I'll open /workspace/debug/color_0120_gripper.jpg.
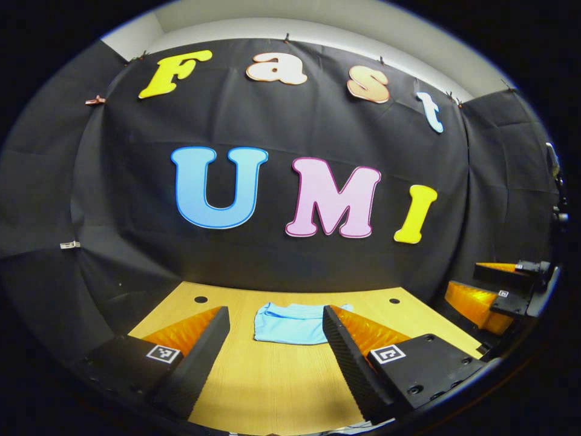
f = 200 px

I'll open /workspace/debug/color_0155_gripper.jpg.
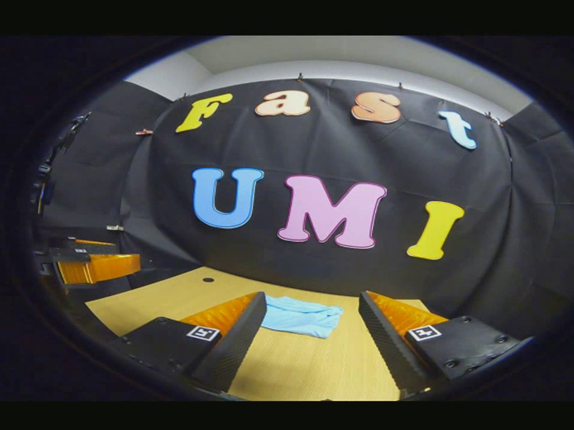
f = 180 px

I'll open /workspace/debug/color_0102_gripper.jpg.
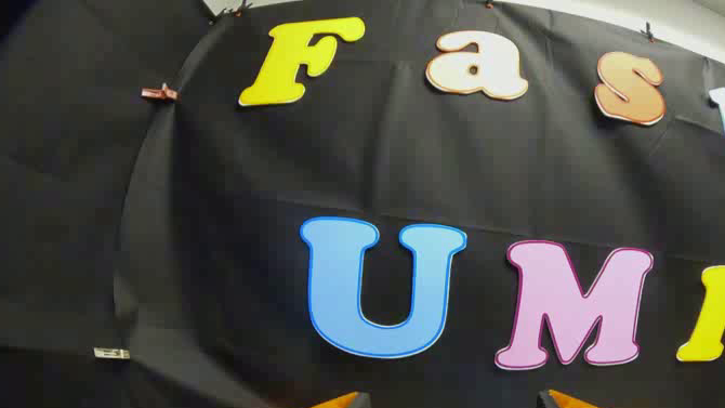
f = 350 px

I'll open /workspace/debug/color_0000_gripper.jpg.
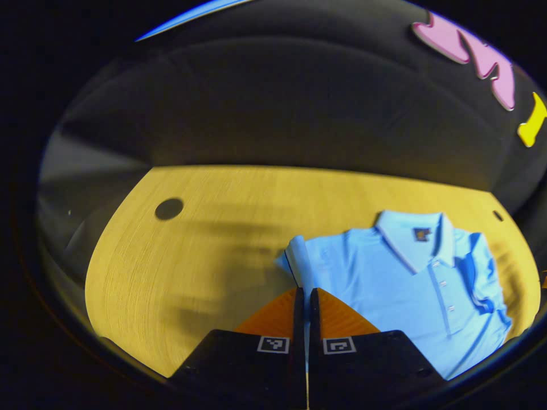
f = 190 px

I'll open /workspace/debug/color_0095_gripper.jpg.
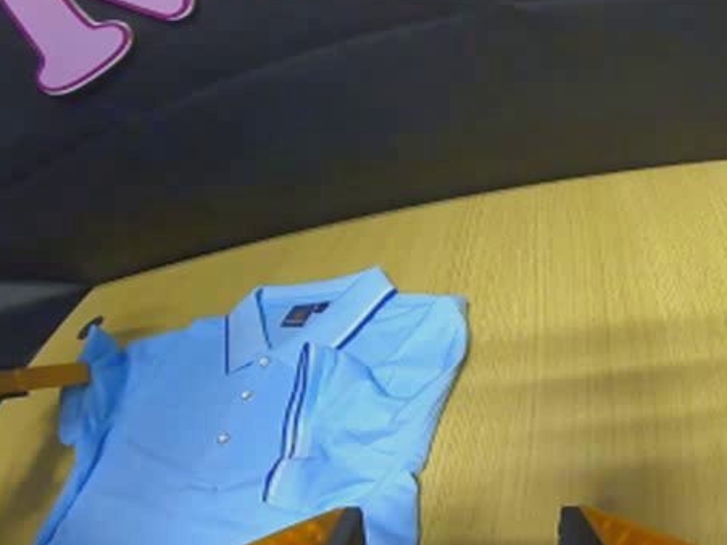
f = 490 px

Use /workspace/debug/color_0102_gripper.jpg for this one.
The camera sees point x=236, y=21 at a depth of 939mm.
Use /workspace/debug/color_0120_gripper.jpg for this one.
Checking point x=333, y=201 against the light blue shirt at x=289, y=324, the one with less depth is the light blue shirt at x=289, y=324.
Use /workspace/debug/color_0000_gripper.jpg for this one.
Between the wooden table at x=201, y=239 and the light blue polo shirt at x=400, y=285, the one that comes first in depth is the light blue polo shirt.
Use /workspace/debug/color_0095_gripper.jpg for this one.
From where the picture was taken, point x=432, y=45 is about 370mm away.
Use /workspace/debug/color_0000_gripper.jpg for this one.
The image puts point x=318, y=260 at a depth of 202mm.
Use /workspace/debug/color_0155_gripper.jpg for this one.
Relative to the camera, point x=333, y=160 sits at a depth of 614mm.
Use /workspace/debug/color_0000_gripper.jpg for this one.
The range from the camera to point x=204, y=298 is 170mm.
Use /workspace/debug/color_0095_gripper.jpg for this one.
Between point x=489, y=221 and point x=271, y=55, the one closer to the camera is point x=271, y=55.
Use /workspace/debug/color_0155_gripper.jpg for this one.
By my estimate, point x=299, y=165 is 650mm from the camera.
